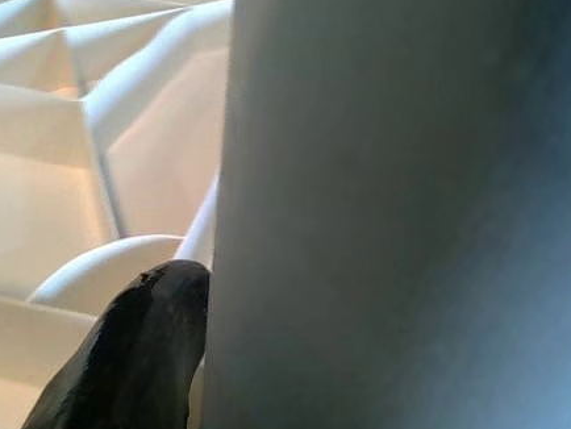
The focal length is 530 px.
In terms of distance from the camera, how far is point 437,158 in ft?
0.14

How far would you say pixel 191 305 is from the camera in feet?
0.26

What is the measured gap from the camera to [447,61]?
41 millimetres

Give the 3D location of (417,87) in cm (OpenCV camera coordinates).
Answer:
(1.0, -1.0, 4.2)

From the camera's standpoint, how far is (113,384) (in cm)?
6.1

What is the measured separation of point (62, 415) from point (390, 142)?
0.05 m

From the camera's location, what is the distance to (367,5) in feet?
0.14

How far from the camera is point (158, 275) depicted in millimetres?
83

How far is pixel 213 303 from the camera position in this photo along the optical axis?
6.4 centimetres

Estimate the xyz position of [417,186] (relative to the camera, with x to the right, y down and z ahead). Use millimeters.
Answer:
(11, -2, 45)

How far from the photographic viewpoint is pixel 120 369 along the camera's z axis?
0.06 m

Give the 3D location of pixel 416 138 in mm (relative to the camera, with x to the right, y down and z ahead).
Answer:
(11, -6, 44)

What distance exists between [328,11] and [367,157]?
13mm

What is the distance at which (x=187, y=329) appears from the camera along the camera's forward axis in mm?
76

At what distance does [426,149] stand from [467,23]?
0.01 m
